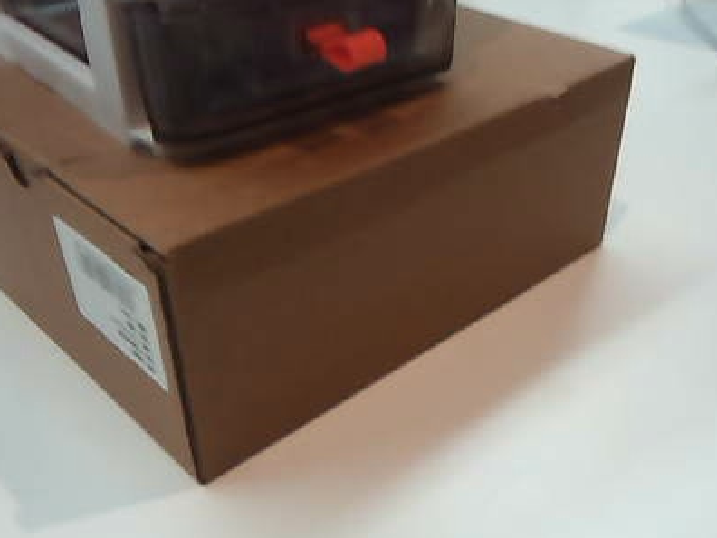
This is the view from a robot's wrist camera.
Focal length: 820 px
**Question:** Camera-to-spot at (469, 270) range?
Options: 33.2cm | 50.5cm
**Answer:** 33.2cm

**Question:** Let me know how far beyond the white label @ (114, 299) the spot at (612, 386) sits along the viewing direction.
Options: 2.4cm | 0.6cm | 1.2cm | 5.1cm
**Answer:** 5.1cm

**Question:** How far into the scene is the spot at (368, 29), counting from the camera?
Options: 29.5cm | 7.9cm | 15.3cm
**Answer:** 29.5cm

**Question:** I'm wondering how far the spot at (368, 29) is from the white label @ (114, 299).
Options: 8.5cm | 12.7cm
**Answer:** 12.7cm

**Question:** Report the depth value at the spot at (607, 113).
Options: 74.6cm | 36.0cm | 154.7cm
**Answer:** 36.0cm

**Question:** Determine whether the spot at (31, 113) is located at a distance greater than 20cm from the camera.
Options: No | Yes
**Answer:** Yes

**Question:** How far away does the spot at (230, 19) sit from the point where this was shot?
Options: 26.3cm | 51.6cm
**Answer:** 26.3cm

